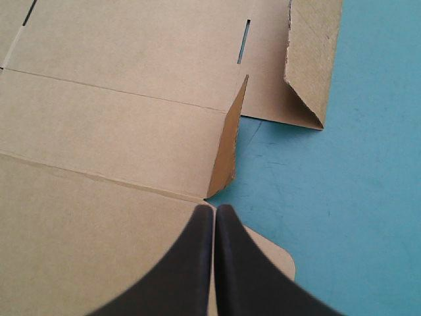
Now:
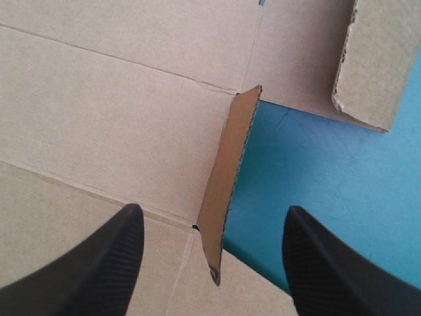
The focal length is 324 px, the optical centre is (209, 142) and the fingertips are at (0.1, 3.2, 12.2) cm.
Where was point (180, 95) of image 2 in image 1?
[191, 115]
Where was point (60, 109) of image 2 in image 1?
[107, 130]
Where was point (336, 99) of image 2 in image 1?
[284, 78]
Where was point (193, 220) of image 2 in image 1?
[203, 195]
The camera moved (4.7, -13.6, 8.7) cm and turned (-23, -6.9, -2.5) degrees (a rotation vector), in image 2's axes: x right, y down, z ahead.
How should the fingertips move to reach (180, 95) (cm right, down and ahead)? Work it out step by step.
Match in image 1: (191, 115)
Lens distortion: small
Corrected for the turn = (191, 115) rotated by (23, 6.9, 2.5) degrees = (235, -29)
Shift in y = -29 − 95 = -124 px
Pixels from centre = -29 − 142 = -171 px
Depth = (focal length × move down − pixels from centre × move ahead) / shift = (324 × (-13.6) − (-171) × 8.7) / (-124) = (-4406.4 − (-1487.7)) / (-124) = -2918.7 / (-124) = 23.5 cm
Right of the camera = (x − centre x) × depth / focal length = (180 − 209) × 23.5 / 324 = -2.1 cm
Down from the camera = (y − centre y) × depth / focal length = (95 − 142) × 23.5 / 324 = -3.4 cm
Offset = (right, down, depth) − fingertips = (-2.1, -3.4, 23.5) − (0.1, 3.2, 12.2) = (-2.2, -6.6, 11.3) cm
Between the fingers? no
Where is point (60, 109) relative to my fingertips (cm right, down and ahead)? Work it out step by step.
Match in image 1: (107, 130)
Lens distortion: small
Corrected for the turn = (107, 130) rotated by (23, 6.9, 2.5) degrees = (144, -11)
Shift in y = -11 − 109 = -120 px
Pixels from centre = -11 − 142 = -153 px
Depth = (focal length × move down − pixels from centre × move ahead) / shift = (324 × (-13.6) − (-153) × 8.7) / (-120) = (-4406.4 − (-1331.1)) / (-120) = -3075.3 / (-120) = 25.6 cm
Right of the camera = (x − centre x) × depth / focal length = (60 − 209) × 25.6 / 324 = -11.8 cm
Down from the camera = (y − centre y) × depth / focal length = (109 − 142) × 25.6 / 324 = -2.6 cm
Offset = (right, down, depth) − fingertips = (-11.8, -2.6, 25.6) − (0.1, 3.2, 12.2) = (-11.9, -5.8, 13.4) cm
Between the fingers? no
